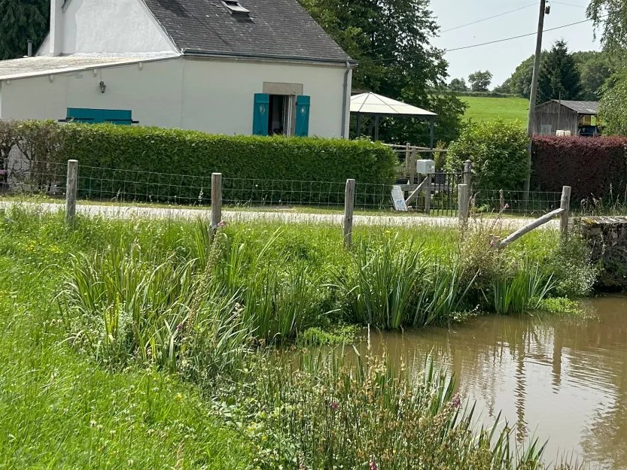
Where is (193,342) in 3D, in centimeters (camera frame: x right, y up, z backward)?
(-93, -82, -807)

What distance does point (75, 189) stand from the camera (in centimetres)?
1204

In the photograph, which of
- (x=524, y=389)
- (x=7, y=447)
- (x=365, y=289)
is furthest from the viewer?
(x=365, y=289)

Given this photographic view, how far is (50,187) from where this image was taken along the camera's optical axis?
1842cm

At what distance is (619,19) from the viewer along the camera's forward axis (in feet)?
95.2

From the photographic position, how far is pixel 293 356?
9921mm

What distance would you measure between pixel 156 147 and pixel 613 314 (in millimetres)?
9277

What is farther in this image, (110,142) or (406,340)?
(110,142)

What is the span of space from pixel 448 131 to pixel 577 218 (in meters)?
25.9

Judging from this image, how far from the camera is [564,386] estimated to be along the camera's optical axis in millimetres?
10338

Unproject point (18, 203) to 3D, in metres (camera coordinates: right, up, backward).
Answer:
(-3.54, 0.39, -12.45)

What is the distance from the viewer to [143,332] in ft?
26.6

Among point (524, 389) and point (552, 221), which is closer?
point (524, 389)

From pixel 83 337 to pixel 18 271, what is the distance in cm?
221

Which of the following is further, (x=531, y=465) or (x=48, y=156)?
(x=48, y=156)

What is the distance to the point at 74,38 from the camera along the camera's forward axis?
98.9ft

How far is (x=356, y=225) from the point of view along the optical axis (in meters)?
14.6

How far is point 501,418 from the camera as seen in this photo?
9.08 meters

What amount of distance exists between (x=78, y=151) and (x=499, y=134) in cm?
837

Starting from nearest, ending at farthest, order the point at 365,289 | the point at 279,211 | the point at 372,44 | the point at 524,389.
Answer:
the point at 524,389 → the point at 365,289 → the point at 279,211 → the point at 372,44

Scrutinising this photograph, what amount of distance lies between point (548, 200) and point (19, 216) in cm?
1222

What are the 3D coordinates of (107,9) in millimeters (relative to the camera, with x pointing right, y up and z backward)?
(-5627, 6171, -27793)

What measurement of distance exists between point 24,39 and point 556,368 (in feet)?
129
